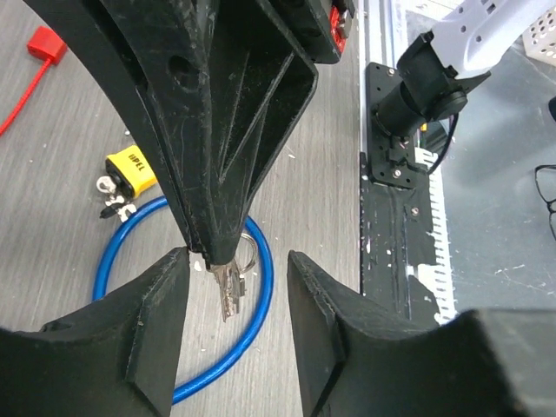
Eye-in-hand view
Please tell me the depth of the spot at pixel (x=137, y=200) as seen from the camera.
(1) 10.2 centimeters
(2) 19.9 centimeters
(3) 75.9 centimeters
(4) 38.9 centimeters
Answer:
(4) 38.9 centimeters
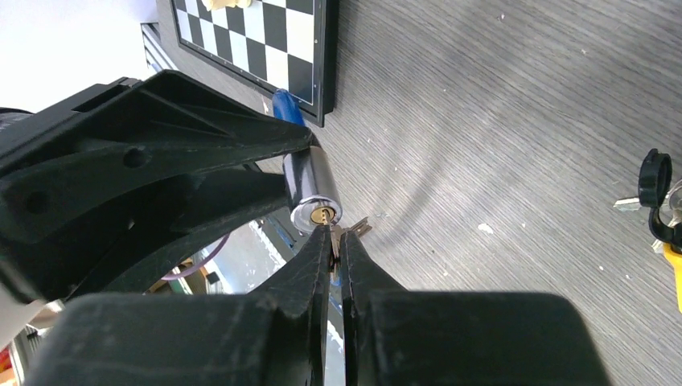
Please tell me the depth of the spot at pixel (x=262, y=215) as seen from the camera.
(1) 18.5 centimeters
(2) 9.2 centimeters
Answer:
(1) 18.5 centimeters
